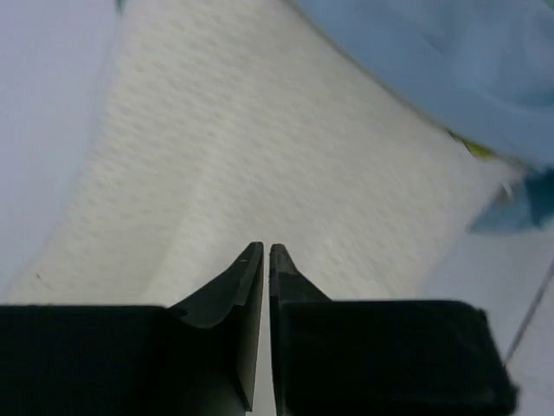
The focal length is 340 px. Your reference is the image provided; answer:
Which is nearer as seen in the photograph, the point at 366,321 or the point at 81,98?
the point at 366,321

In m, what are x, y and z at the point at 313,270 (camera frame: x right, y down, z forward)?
(0.033, 0.056, 0.330)

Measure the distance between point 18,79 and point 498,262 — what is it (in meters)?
0.540

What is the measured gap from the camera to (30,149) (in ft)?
1.134

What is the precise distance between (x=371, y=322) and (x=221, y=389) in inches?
2.05

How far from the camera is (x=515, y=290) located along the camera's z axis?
0.367 meters

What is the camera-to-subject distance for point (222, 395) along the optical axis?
0.245ft

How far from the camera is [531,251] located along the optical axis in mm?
364

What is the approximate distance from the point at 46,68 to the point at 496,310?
543 millimetres

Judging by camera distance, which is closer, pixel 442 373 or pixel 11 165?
pixel 442 373

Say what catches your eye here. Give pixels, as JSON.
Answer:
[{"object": "pillow", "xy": [260, 139]}]

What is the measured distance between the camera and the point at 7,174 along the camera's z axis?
1.132ft

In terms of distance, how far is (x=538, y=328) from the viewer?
0.369 metres

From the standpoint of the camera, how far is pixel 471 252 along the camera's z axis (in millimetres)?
361

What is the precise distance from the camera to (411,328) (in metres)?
0.033

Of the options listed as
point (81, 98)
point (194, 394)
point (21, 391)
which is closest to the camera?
point (21, 391)

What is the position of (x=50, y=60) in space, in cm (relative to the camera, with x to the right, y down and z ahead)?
(-23.3, -15.5, 34.1)
